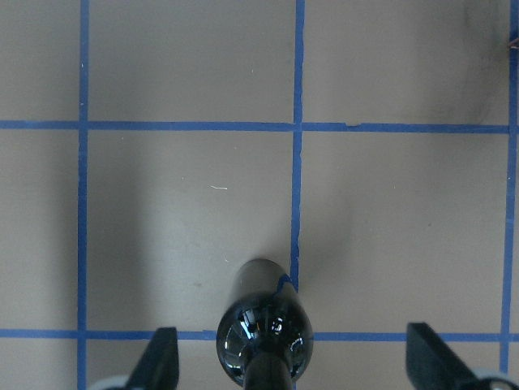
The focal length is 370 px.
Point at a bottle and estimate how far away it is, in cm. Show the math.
Pixel: (265, 335)
Edge pixels: (219, 324), (310, 324)
Span in pixels = 310 - 219 = 91 px
Actual span ≈ 6.7 cm
Distance from the camera = focal length · actual span / span in pixels = 370 · 6.7 / 91 = 27.2 cm
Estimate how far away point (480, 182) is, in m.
0.424
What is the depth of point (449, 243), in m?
0.426
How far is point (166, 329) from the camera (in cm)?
14.1
